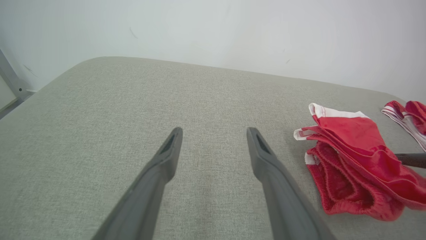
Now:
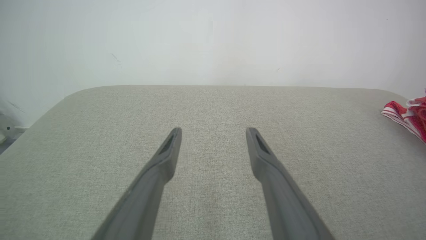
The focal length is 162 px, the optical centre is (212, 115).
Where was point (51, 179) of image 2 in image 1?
[67, 127]
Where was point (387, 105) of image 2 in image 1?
[388, 104]
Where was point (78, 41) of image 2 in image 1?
[95, 10]
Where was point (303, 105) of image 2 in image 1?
[306, 94]
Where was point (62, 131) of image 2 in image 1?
[78, 89]
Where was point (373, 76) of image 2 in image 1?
[379, 80]
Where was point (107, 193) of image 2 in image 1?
[119, 143]
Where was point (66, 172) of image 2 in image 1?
[82, 122]
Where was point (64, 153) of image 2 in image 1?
[80, 107]
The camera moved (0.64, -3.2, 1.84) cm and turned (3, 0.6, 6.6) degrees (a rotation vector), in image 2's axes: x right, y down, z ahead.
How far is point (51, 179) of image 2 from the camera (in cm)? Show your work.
Match in image 1: (67, 127)
Lens distortion: too large to triangulate
Estimated depth ≈ 20.0 cm
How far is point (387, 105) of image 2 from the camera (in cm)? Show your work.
Match in image 1: (388, 104)
Lens distortion: too large to triangulate
Estimated depth ≈ 35.8 cm
